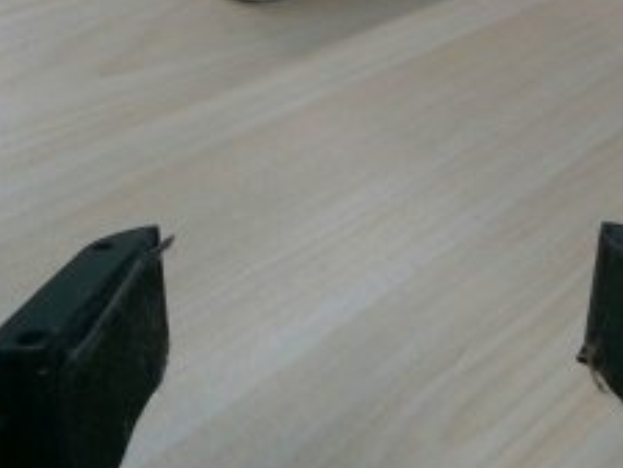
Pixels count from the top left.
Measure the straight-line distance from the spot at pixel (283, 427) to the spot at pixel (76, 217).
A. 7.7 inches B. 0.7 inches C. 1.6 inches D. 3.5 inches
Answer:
D.
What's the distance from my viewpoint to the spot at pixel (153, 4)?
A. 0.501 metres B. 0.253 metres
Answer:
B.
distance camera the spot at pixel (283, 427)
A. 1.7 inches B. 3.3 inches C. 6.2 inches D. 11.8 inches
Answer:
C.
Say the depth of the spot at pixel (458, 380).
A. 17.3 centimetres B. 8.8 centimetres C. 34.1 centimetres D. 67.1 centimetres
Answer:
A.
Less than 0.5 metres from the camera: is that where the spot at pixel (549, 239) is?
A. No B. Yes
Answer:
B.
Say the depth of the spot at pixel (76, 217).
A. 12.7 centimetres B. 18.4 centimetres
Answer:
B.
